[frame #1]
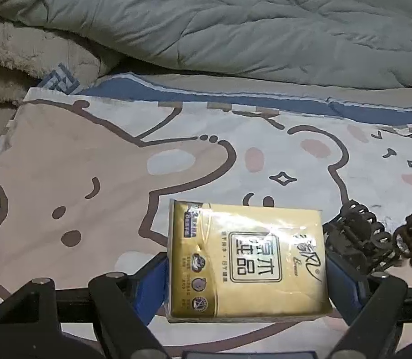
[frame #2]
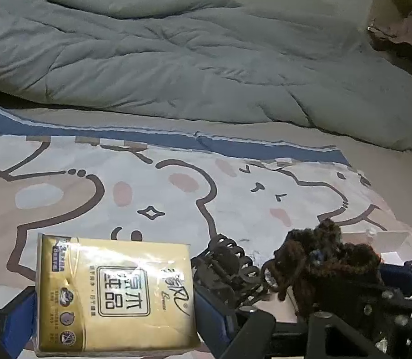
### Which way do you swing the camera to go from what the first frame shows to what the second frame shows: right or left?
right

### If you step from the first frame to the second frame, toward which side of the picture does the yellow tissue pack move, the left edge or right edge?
left edge

